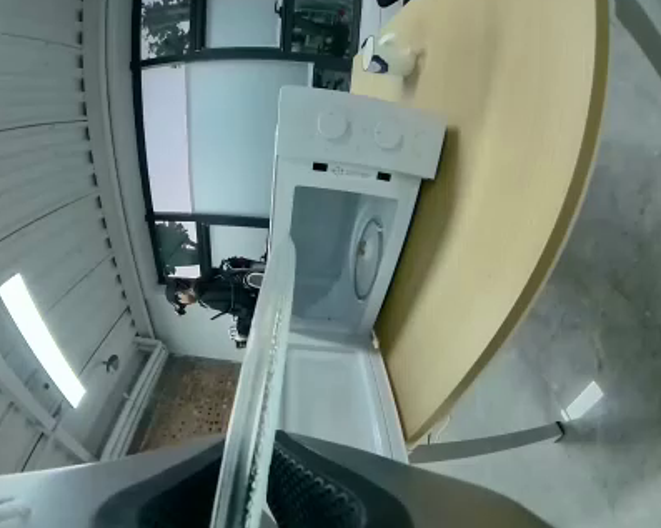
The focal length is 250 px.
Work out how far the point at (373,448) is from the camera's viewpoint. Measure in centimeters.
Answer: 33.4 centimeters
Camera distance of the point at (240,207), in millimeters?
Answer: 2639 millimeters
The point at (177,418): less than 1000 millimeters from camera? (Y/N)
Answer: N
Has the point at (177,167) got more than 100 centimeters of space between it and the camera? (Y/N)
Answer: Y
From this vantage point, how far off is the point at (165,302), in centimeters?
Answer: 271.2 centimeters
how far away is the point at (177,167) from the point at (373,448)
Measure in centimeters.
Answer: 294.5 centimeters
